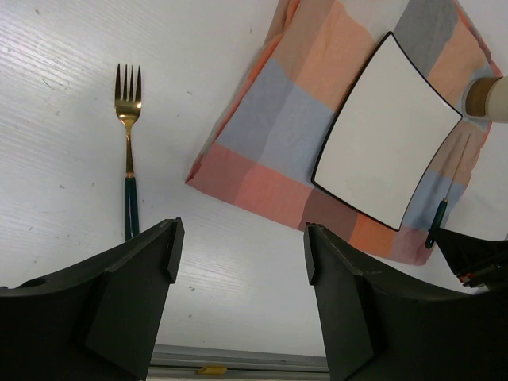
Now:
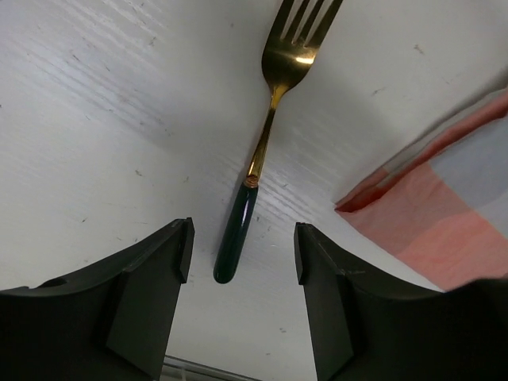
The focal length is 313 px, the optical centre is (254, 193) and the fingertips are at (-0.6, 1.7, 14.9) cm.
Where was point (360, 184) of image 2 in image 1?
[194, 164]
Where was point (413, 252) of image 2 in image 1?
[242, 199]
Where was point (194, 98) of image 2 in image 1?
[85, 137]
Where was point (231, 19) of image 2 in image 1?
[94, 96]
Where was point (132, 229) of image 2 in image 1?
[65, 228]
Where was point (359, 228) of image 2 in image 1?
[203, 190]
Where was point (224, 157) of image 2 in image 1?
[110, 165]
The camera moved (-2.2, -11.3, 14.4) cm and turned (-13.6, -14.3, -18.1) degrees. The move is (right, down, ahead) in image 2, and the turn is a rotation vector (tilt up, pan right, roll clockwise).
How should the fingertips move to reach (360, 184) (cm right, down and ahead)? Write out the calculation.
Match in image 1: (194, 164)
Lens distortion: small
Without the rotation = (194, 164) rotated by (13.6, 14.3, 18.1) degrees = (295, 82)
Shift in y = 82 − 184 = -102 px
Pixels from centre = 82 − 193 = -111 px
Depth = (focal length × move down − pixels from centre × move ahead) / shift = (313 × (-11.3) − (-111) × 14.4) / (-102) = (-3536.9 − (-1598.4)) / (-102) = -1938.5 / (-102) = 19.0 cm
Right of the camera = (x − centre x) × depth / focal length = (360 − 254) × 19.0 / 313 = 6.4 cm
Down from the camera = (y − centre y) × depth / focal length = (184 − 193) × 19.0 / 313 = -0.5 cm
Offset = (right, down, depth) − fingertips = (6.4, -0.5, 19.0) − (-0.6, 1.7, 14.9) = (7.0, -2.2, 4.1) cm
Between the fingers? no
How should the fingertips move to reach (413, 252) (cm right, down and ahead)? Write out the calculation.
Match in image 1: (242, 199)
Lens distortion: small
Without the rotation = (242, 199) rotated by (13.6, 14.3, 18.1) degrees = (332, 132)
Shift in y = 132 − 252 = -120 px
Pixels from centre = 132 − 193 = -61 px
Depth = (focal length × move down − pixels from centre × move ahead) / shift = (313 × (-11.3) − (-61) × 14.4) / (-120) = (-3536.9 − (-878.4)) / (-120) = -2658.5 / (-120) = 22.2 cm
Right of the camera = (x − centre x) × depth / focal length = (413 − 254) × 22.2 / 313 = 11.3 cm
Down from the camera = (y − centre y) × depth / focal length = (252 − 193) × 22.2 / 313 = 4.2 cm
Offset = (right, down, depth) − fingertips = (11.3, 4.2, 22.2) − (-0.6, 1.7, 14.9) = (11.9, 2.5, 7.3) cm
Between the fingers? no
